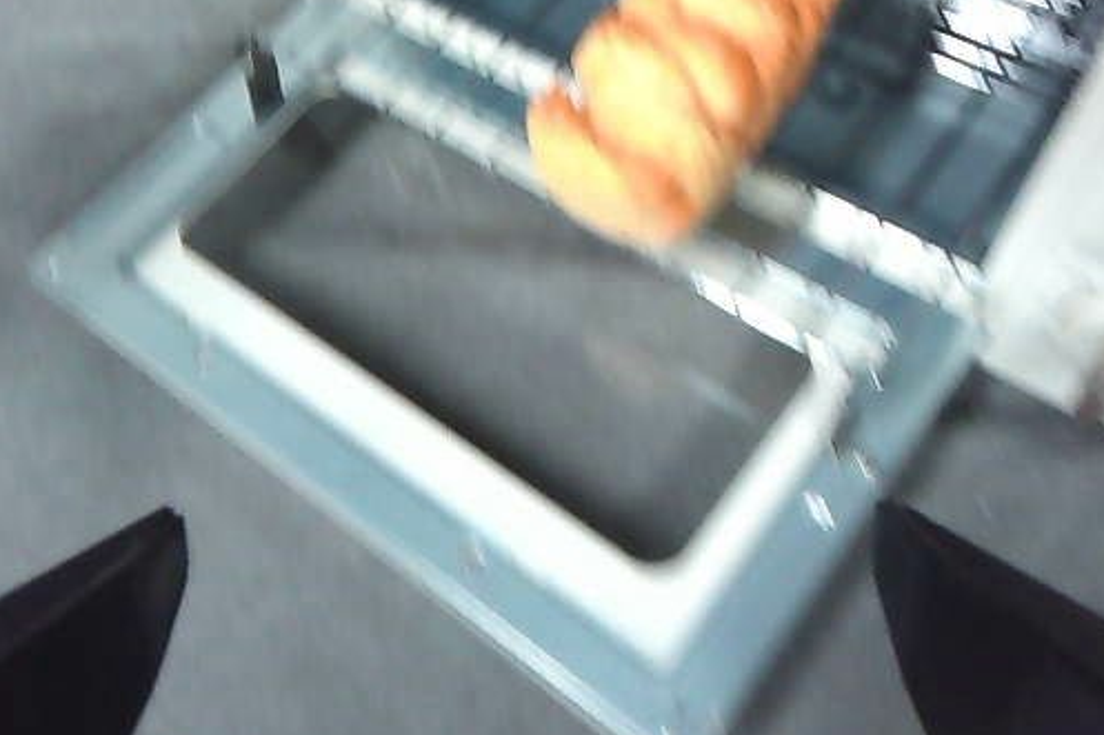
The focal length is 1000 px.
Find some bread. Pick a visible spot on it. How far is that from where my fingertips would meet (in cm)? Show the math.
Where the fingertips would meet: at (536, 536), depth ≈ 12.3 cm
Bread: at (691, 67), depth ≈ 26.8 cm
Ahead = object depth − fingertip depth = 26.8 − 12.3 = 14.5 cm
Right of the fingertips ≈ 4.3 cm
Down from the fingertips ≈ -9.1 cm
Distance = √(ahead² + right² + down²) = √(14.5² + 4.3² + (-9.1)²) = 17.7 cm
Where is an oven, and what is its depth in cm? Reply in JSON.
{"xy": [623, 454], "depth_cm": 35.2}
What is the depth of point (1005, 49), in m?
0.373
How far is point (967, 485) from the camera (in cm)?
32.9
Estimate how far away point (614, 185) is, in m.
0.266
